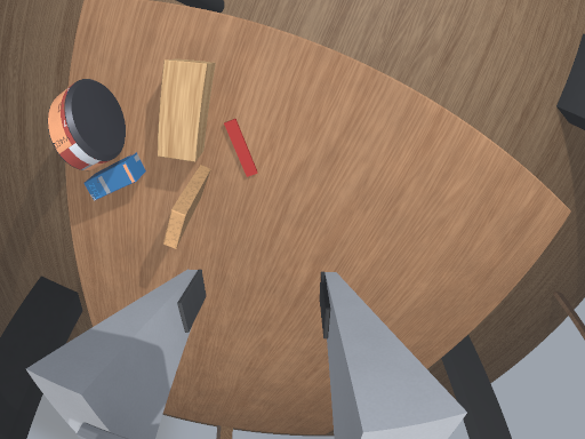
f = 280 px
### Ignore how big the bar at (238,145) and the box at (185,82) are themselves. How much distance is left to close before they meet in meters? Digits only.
0.018

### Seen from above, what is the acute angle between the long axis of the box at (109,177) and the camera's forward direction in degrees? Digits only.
76

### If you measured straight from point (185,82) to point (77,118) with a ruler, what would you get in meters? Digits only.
0.098

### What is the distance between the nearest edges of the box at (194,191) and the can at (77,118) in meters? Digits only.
0.079

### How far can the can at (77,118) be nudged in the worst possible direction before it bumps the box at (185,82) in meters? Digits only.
0.040

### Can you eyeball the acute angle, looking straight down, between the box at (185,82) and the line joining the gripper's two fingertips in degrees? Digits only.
77

